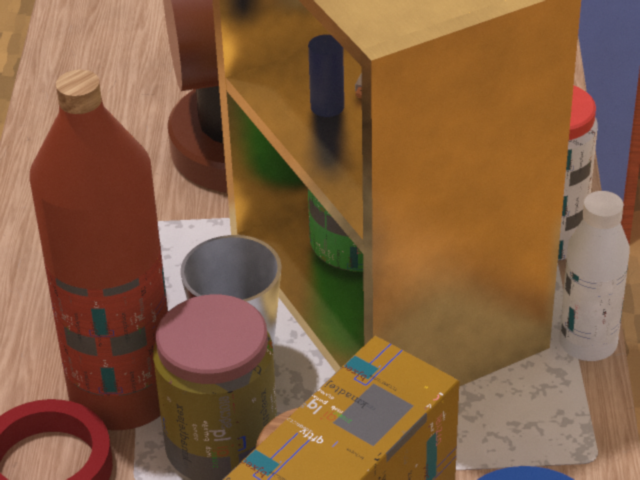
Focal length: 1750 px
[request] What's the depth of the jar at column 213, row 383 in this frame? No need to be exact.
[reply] 1.3 metres
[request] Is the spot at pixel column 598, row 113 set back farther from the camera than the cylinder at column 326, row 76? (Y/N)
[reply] Y
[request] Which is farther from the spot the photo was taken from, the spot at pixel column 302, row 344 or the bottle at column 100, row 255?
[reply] The spot at pixel column 302, row 344
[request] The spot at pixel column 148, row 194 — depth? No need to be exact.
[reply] 1.3 metres
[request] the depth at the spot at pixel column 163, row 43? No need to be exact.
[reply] 1.8 metres
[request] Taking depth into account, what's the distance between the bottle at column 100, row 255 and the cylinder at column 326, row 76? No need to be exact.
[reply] 0.2 metres
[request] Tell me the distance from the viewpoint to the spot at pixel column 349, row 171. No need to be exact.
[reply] 1.3 metres
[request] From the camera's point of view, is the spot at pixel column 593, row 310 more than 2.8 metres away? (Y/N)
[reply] N
